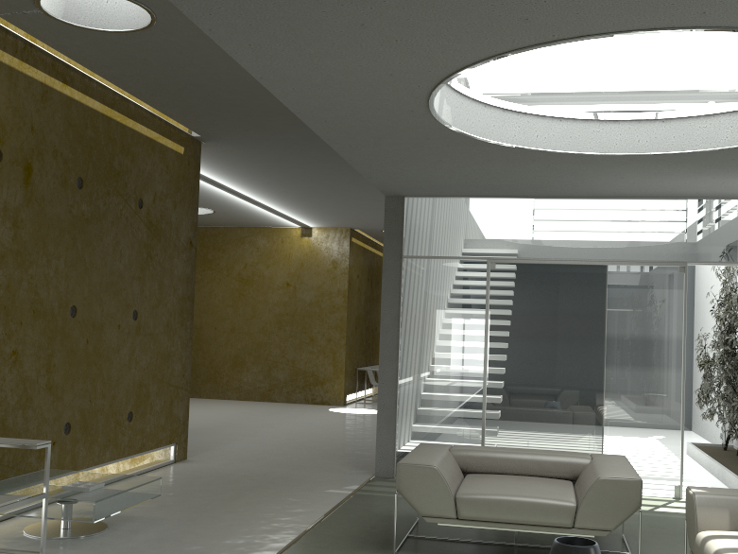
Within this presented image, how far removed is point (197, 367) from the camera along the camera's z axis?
15999mm

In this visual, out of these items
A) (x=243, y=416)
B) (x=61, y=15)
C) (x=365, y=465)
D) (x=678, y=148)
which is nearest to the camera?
(x=61, y=15)

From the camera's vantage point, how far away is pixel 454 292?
7.94m

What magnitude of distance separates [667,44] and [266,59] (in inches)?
84.3

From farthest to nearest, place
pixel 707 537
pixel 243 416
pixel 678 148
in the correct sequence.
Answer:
pixel 243 416
pixel 678 148
pixel 707 537

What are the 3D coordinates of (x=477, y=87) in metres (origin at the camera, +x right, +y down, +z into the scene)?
(0.70, -1.22, 5.42)

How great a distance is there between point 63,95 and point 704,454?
7500 mm

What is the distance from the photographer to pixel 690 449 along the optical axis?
33.2 ft

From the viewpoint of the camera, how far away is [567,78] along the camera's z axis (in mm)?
5165

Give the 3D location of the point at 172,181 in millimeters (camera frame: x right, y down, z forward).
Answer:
(-1903, -927, 8175)

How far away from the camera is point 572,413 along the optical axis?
7.60 metres

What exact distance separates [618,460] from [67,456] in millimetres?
4094

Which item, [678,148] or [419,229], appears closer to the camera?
[678,148]

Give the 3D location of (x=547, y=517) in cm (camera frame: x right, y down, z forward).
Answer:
(107, 144, 495)

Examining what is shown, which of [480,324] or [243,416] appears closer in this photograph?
[480,324]

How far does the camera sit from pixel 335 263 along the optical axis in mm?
15588

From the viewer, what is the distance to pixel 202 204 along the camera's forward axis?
43.9ft

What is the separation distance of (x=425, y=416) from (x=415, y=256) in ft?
4.99

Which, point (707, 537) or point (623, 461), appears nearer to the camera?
point (707, 537)

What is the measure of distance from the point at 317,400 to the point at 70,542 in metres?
10.3

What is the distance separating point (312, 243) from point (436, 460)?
10.7m

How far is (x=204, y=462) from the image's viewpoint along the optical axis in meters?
8.44

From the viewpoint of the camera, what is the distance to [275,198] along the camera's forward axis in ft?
40.7
